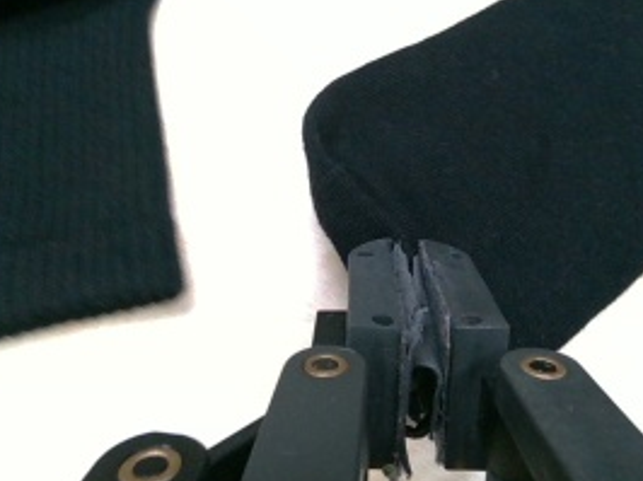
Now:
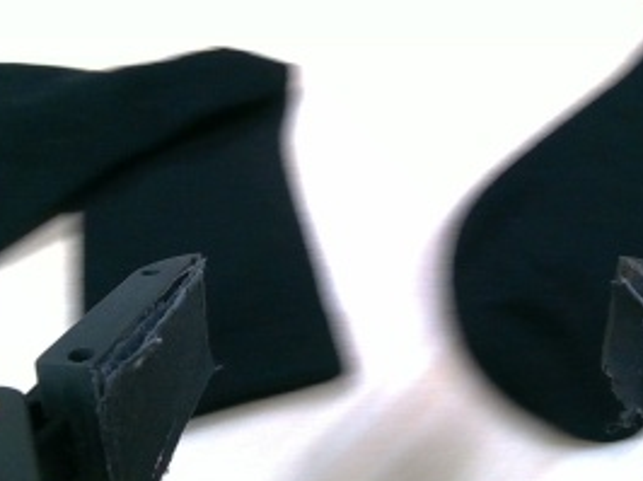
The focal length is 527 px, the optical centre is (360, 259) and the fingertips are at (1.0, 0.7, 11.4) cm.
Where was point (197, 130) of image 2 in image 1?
[37, 1]
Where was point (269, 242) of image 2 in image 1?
[108, 138]
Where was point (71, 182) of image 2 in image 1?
out of view
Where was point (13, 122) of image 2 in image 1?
out of view
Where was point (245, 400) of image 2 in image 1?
[59, 320]
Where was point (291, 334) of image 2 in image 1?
[117, 246]
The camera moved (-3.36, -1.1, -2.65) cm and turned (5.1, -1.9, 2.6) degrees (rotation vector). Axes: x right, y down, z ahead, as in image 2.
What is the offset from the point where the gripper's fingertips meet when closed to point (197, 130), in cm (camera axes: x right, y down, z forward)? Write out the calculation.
In image 1: (37, 1)
Lens distortion: small
With the camera's turn undone = (37, 1) rotated by (-5.1, 1.9, -2.6) degrees = (62, 75)
Parallax in x = 62 - 197 = -135 px
Pixels from centre = 62 - 360 = -298 px
Depth = (focal length · move right - pixels from centre · move ahead) / parallax = (527 · (-3.36) - (-298) · (-2.65)) / (-135) = (-1770.72 - 789.7) / (-135) = -2560.42 / (-135) = 19.0 cm
Right of the camera = (x - centre x) · depth / focal length = (197 - 360) · 19.0 / 527 = -5.9 cm
Down from the camera = (y - centre y) · depth / focal length = (130 - 259) · 19.0 / 527 = -4.7 cm
From the fingertips = (right, down, depth) - fingertips = (-5.9, -4.7, 19.0) - (1.0, 0.7, 11.4) = (-6.9, -5.4, 7.6) cm
Is that point where the fingertips would close? no
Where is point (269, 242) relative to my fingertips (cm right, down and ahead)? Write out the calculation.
In image 1: (108, 138)
Lens distortion: small
With the camera's turn undone = (108, 138) rotated by (-5.1, 1.9, -2.6) degrees = (129, 199)
Parallax in x = 129 - 269 = -140 px
Pixels from centre = 129 - 360 = -231 px
Depth = (focal length · move right - pixels from centre · move ahead) / parallax = (527 · (-3.36) - (-231) · (-2.65)) / (-140) = (-1770.72 - 612.15) / (-140) = -2382.87 / (-140) = 17.0 cm
Right of the camera = (x - centre x) · depth / focal length = (269 - 360) · 17.0 / 527 = -2.9 cm
Down from the camera = (y - centre y) · depth / focal length = (242 - 259) · 17.0 / 527 = -0.5 cm
From the fingertips = (right, down, depth) - fingertips = (-2.9, -0.5, 17.0) - (1.0, 0.7, 11.4) = (-3.9, -1.2, 5.6) cm
Is that point where the fingertips would close? no
